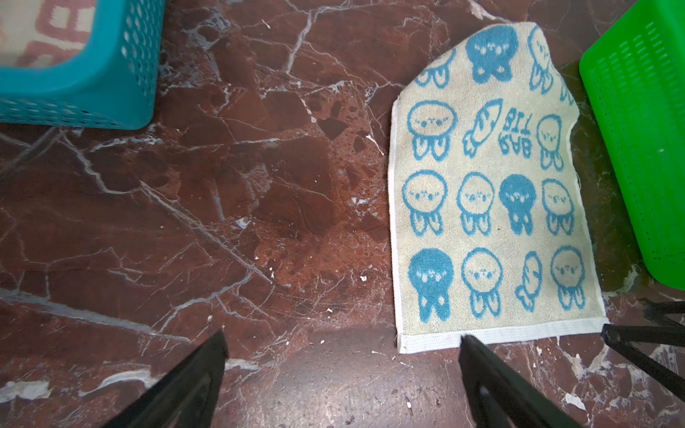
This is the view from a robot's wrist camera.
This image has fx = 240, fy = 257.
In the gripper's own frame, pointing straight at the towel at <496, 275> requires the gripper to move down.
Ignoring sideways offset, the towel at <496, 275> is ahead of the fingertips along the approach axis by 142mm.
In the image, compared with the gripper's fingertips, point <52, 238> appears higher.
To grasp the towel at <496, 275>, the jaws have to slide right.
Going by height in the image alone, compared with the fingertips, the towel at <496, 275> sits higher.
